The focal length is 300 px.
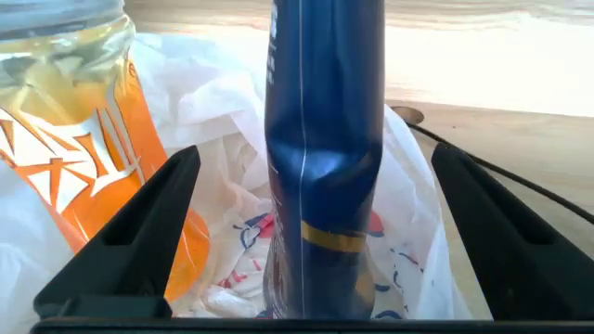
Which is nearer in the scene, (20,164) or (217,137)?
(20,164)

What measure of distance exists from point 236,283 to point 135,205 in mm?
126

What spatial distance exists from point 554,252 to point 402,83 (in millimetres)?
320

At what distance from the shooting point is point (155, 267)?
82mm

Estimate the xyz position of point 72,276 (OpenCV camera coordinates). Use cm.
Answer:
(-4.8, 2.3, 6.5)

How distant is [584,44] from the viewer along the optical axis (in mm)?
286

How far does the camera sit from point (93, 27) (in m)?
0.100

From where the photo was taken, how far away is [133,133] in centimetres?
12.6

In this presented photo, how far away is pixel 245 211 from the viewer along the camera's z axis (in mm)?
234

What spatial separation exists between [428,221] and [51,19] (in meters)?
0.184

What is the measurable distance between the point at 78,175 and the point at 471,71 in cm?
36.8

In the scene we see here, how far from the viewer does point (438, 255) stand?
0.155m

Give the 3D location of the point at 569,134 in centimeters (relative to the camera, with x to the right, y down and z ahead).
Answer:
(26.6, -3.3, 29.1)

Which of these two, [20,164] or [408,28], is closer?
[20,164]

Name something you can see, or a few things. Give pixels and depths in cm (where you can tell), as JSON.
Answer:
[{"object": "tube", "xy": [324, 139]}, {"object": "bottle", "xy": [83, 139], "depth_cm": 10.7}]

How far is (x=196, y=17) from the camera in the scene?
1.270 ft

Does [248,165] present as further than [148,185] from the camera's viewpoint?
Yes

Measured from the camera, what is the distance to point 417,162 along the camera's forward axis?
194 millimetres
